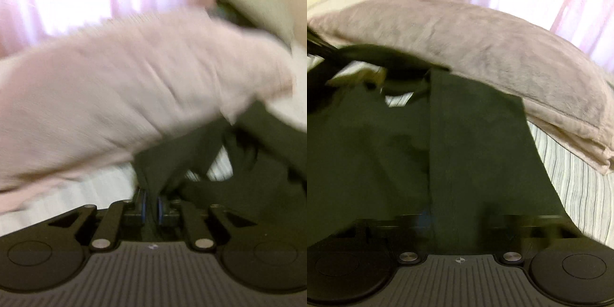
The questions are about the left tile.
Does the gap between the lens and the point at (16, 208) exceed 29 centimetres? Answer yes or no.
No.
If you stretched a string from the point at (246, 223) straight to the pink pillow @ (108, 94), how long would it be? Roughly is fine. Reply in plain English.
Straight-line distance, the point at (246, 223) to the pink pillow @ (108, 94): 20 centimetres.
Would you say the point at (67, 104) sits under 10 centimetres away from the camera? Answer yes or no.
No.
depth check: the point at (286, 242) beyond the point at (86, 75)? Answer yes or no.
No.
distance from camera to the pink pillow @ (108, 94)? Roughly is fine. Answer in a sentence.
The range from the camera to the pink pillow @ (108, 94) is 21 centimetres.
